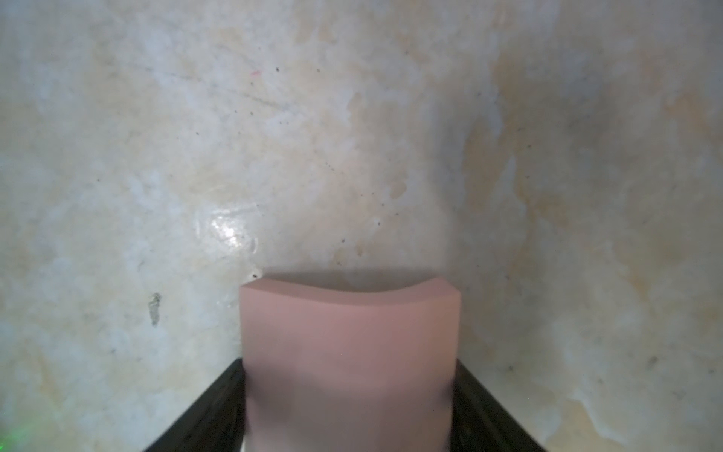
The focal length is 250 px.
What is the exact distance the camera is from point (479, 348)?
95 millimetres

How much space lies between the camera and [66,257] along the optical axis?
9.2cm

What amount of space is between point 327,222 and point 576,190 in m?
0.09

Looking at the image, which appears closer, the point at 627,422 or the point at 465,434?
the point at 465,434

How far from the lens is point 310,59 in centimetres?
8.6

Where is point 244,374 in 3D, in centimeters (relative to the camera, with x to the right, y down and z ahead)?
(-3.5, 4.6, 8.4)

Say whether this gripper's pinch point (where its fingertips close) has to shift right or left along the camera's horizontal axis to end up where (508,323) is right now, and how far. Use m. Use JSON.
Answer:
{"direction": "right", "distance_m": 0.059}

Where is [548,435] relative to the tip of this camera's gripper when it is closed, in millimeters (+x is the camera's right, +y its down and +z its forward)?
(77, 25, 2)

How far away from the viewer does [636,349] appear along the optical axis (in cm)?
9.4

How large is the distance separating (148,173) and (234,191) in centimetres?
3.1

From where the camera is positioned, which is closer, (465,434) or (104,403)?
(465,434)

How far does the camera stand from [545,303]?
9.3cm

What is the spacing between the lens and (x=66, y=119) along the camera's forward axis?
0.09 metres

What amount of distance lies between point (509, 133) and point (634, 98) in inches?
1.68

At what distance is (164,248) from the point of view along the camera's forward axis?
0.09 m

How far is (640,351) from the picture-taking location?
0.308ft

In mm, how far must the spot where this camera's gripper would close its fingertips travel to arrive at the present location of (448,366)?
37

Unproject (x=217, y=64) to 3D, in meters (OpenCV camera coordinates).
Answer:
(-0.045, -0.052, 0.086)

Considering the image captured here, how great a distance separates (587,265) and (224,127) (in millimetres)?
138

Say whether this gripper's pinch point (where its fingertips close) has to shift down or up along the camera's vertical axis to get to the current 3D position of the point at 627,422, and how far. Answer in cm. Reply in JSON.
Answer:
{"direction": "down", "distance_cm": 2.0}

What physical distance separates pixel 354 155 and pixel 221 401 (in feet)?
0.27

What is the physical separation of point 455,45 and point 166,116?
102mm

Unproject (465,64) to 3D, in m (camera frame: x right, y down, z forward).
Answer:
(0.039, -0.052, 0.086)

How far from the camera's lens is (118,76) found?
0.284 ft
